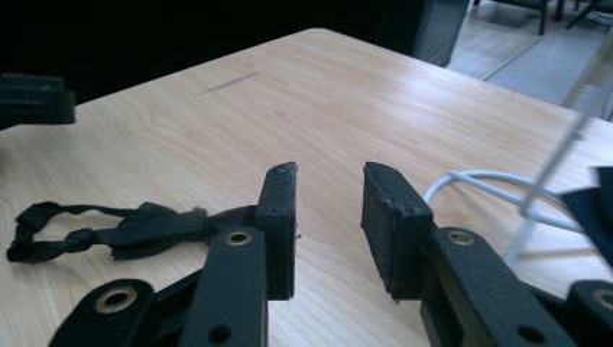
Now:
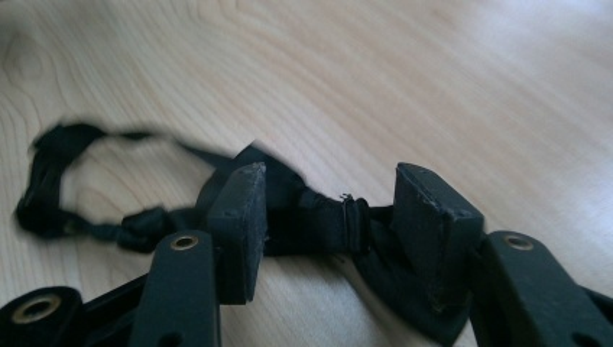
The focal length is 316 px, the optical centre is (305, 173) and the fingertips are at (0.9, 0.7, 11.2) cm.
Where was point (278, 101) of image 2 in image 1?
[172, 175]
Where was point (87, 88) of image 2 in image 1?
[51, 182]
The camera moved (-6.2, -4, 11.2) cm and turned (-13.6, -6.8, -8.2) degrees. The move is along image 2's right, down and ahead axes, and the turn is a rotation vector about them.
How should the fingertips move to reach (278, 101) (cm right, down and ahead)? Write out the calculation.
Match in image 1: (172, 175)
Lens distortion: small
With the camera's turn undone = (172, 175) rotated by (13.6, 6.8, 8.2) degrees = (217, 84)
Disparity in x = 217 - 278 = -61 px
Pixels from centre = 217 - 305 = -88 px
Depth = (focal length · move right - pixels from centre · move ahead) / disparity = (316 · (-6.2) - (-88) · 11.2) / (-61) = (-1959.2 - (-985.6)) / (-61) = -973.6 / (-61) = 16.0 cm
Right of the camera = (x - centre x) · depth / focal length = (278 - 305) · 16.0 / 316 = -1.4 cm
Down from the camera = (y - centre y) · depth / focal length = (101 - 173) · 16.0 / 316 = -3.6 cm
From the fingertips = (right, down, depth) - fingertips = (-1.4, -3.6, 16.0) - (0.9, 0.7, 11.2) = (-2.3, -4.3, 4.8) cm
If I closed now, would that point be between the fingertips? no
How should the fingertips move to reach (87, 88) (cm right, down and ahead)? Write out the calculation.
Match in image 1: (51, 182)
Lens distortion: small, but the parallax is too slight for a reliable depth
Depth ≈ 15.7 cm
Right of the camera ≈ -11.0 cm
Down from the camera ≈ -4.2 cm
From the fingertips = (right, down, depth) - fingertips = (-11.0, -4.2, 15.7) - (0.9, 0.7, 11.2) = (-11.9, -4.9, 4.5) cm
If I closed now, would that point be between the fingertips? no
